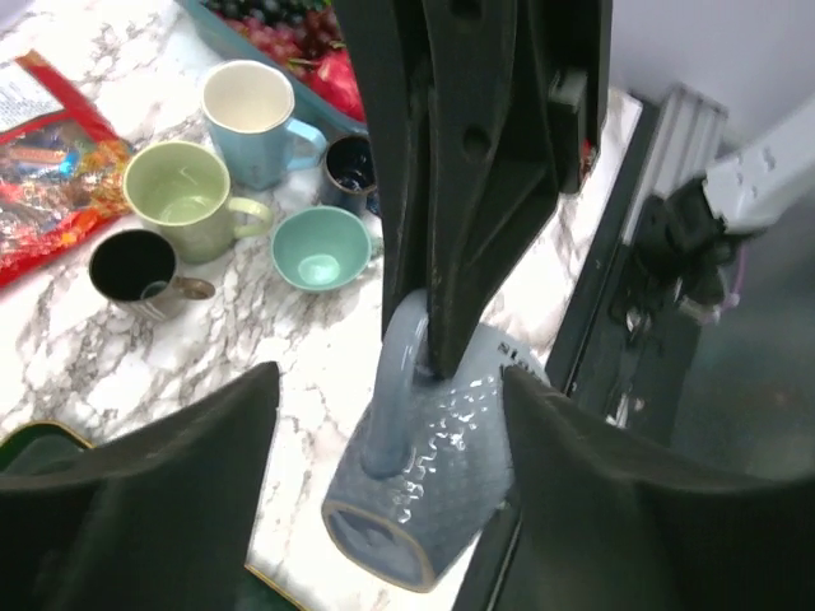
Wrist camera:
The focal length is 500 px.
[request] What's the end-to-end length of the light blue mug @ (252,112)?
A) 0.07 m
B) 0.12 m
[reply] B) 0.12 m
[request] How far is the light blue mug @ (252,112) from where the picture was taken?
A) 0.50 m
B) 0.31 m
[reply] A) 0.50 m
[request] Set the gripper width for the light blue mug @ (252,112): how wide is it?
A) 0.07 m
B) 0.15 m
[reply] A) 0.07 m
